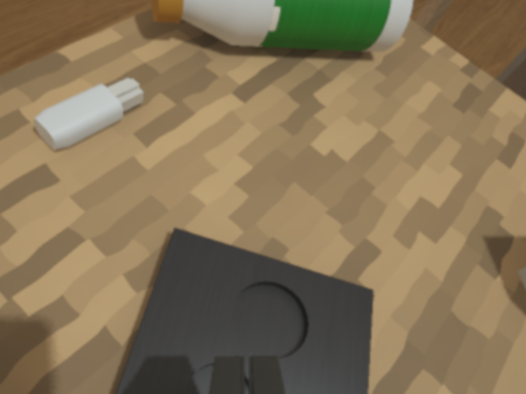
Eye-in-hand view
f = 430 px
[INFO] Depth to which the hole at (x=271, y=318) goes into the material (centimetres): 0.4 cm
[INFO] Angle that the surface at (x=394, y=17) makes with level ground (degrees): 66°
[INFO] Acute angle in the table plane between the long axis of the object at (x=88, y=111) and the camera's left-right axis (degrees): 48°
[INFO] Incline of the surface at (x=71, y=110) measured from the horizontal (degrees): 0°
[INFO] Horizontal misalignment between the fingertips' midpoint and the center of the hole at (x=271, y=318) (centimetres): 4.2 cm
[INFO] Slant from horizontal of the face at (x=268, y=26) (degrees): 89°
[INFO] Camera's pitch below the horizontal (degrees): 52°
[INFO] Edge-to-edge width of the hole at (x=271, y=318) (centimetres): 3.2 cm
